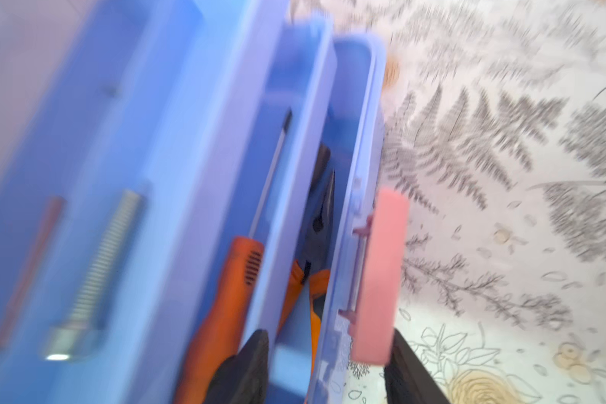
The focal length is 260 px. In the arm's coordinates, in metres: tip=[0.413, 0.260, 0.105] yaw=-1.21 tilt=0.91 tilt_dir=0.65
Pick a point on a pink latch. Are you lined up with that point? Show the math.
Pink latch: pixel (371, 318)
Going straight down, the gripper lands at: (338, 339)
Gap right in the picture ≈ 0.023 m
Gap up in the picture ≈ 0.010 m
Picture right, in the arm's axes = (cos(yaw), sin(yaw)) = (cos(-1.21), sin(-1.21)) = (0.353, -0.936)
Picture up, in the arm's axes = (-sin(yaw), cos(yaw)) = (0.936, 0.353)
Move = gap right × picture right + gap up × picture up = 0.023 × (0.353, -0.936) + 0.010 × (0.936, 0.353) = (0.017, -0.018) m
Goal = tip + move = (0.413, 0.260) + (0.017, -0.018) = (0.430, 0.242) m
Distance to move = √(0.017² + (-0.018)²) = 0.025 m
Lined up (within 0.02 m)? 0.025 ≥ 0.02, so no
